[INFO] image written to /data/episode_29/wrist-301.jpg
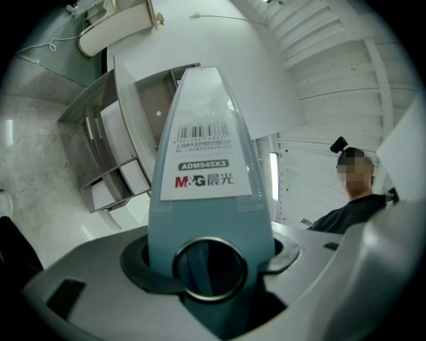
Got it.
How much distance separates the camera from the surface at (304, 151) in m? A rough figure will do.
roughly 1.5 meters
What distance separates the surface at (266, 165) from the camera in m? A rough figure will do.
roughly 2.6 meters
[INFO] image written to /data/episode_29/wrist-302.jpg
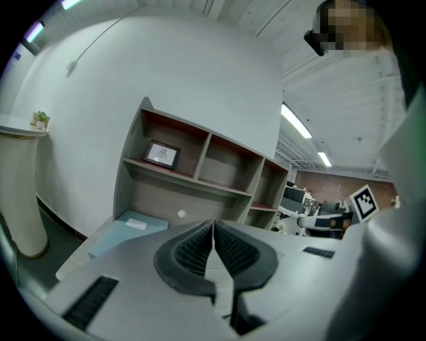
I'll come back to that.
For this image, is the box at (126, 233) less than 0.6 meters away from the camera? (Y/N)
Y
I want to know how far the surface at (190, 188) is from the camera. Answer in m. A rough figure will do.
roughly 0.5 meters
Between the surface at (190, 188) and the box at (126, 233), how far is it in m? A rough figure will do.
roughly 0.4 meters
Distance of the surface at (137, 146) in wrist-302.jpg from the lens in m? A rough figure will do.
roughly 0.4 meters
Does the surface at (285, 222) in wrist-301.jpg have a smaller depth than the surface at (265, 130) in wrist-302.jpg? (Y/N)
N
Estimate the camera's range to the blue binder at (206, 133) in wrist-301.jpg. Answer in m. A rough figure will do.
roughly 0.1 meters
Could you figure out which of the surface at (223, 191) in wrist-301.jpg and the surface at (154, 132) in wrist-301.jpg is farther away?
the surface at (154, 132) in wrist-301.jpg
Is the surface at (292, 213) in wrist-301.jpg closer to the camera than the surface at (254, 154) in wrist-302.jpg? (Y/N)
N
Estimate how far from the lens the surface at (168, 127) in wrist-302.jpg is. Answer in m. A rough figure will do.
roughly 0.5 meters
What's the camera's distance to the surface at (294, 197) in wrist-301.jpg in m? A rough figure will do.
roughly 2.1 meters
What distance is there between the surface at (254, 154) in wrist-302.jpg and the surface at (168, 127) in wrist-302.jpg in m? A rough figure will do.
roughly 0.5 meters
